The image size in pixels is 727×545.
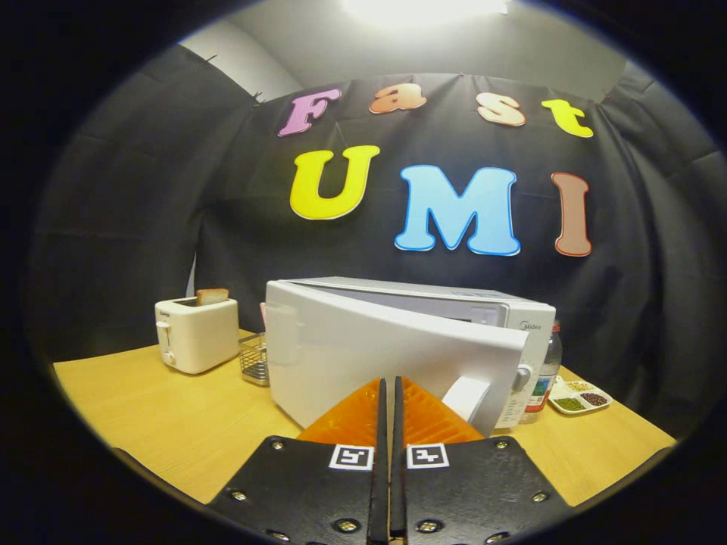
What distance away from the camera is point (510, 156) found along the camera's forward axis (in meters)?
0.59

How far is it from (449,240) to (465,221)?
7.6 cm

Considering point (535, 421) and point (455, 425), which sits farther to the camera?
point (535, 421)

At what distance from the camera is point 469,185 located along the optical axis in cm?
61.7

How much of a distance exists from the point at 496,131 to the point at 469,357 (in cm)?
85.0

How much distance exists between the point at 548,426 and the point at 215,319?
0.70 meters

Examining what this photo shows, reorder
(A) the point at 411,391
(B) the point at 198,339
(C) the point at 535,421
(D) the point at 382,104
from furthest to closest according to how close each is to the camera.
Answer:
(D) the point at 382,104 > (B) the point at 198,339 > (C) the point at 535,421 > (A) the point at 411,391

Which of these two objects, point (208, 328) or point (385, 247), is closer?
point (208, 328)

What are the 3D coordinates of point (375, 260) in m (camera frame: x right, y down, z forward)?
(0.034, -0.038, 0.691)

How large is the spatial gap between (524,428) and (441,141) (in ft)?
2.87

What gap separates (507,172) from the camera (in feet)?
1.91

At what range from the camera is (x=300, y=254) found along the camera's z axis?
2.514 ft

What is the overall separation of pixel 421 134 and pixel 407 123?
0.09m

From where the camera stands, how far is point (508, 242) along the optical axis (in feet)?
1.90

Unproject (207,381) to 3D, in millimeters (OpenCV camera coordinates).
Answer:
(-332, 248, 391)

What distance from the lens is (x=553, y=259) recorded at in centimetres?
54.5

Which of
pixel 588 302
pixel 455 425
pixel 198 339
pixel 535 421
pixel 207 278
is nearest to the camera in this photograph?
pixel 455 425

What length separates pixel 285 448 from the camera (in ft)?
0.20

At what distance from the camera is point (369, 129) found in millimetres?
743

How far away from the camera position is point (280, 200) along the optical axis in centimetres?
79.7

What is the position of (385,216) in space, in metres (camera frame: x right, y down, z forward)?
(0.061, -0.184, 0.686)

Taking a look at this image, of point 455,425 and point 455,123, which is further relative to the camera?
point 455,123

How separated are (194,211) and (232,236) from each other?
10.41 inches
